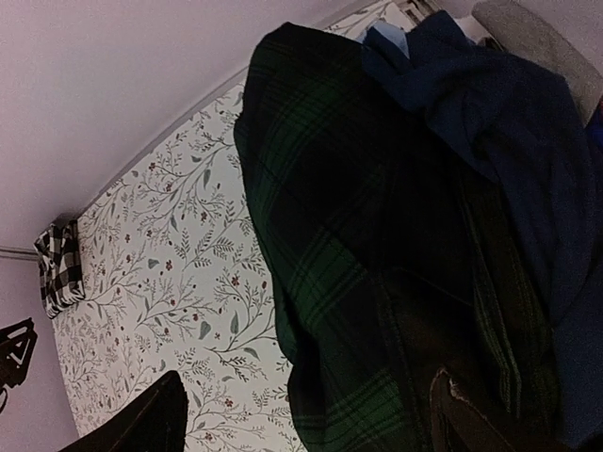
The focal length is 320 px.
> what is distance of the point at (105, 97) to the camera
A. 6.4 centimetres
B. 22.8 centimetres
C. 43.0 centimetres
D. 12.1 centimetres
C. 43.0 centimetres
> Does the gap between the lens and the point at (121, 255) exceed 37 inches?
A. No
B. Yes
A. No
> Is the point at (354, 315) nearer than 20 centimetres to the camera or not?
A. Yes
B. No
A. Yes
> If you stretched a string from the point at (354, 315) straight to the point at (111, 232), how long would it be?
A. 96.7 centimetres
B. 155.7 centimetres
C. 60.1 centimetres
C. 60.1 centimetres
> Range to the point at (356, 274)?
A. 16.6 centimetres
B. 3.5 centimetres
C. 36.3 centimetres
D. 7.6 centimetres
A. 16.6 centimetres
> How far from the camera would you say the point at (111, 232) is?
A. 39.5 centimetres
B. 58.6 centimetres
B. 58.6 centimetres
